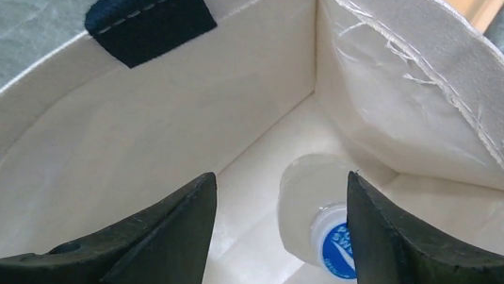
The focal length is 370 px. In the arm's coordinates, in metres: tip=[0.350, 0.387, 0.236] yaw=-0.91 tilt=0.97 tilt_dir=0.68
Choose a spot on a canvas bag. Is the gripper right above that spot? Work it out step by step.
Canvas bag: pixel (333, 56)
Where the gripper would land: (295, 177)
Gap right in the picture ~ 0.024 m
Gap up in the picture ~ 0.065 m
Picture right, in the arm's axes = (cos(yaw), sin(yaw)) = (cos(-0.91), sin(-0.91)) = (0.614, -0.790)
Picture up, in the arm's axes = (-sin(yaw), cos(yaw)) = (0.790, 0.614)
Move = gap right * picture right + gap up * picture up = 0.024 * (0.614, -0.790) + 0.065 * (0.790, 0.614) = (0.066, 0.021) m
New position = tip + move = (0.350, 0.387) + (0.066, 0.021) = (0.416, 0.408) m
Length of the move = sqrt(0.066**2 + 0.021**2) = 0.069 m
Lined up (within 0.02 m)? 0.069 >= 0.02, so no
